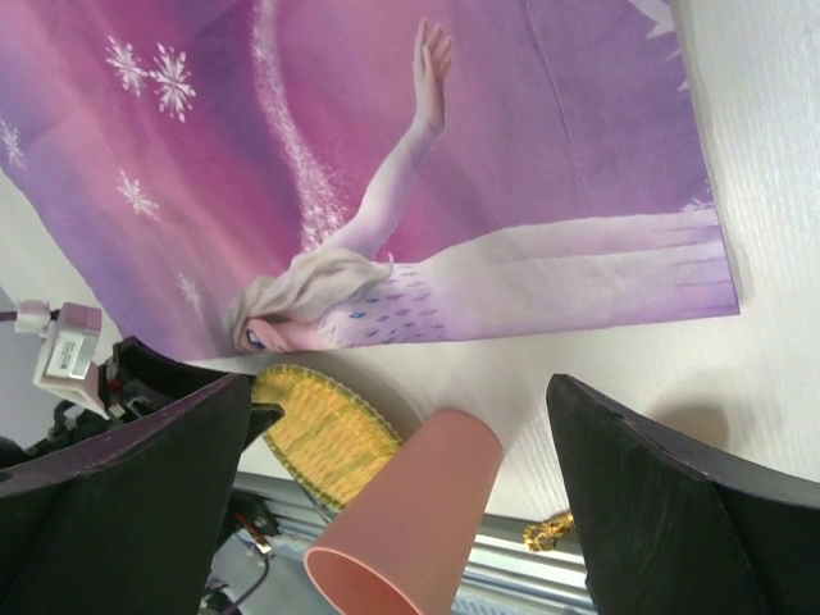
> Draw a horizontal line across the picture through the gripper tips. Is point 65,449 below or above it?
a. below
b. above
a. below
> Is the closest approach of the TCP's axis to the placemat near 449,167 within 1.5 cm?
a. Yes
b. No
b. No
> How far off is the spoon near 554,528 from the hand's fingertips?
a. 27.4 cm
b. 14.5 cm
a. 27.4 cm
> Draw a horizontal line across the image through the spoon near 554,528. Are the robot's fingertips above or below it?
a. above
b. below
a. above
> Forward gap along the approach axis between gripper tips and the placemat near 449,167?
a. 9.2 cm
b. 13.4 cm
b. 13.4 cm
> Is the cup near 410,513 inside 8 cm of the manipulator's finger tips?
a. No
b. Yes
a. No
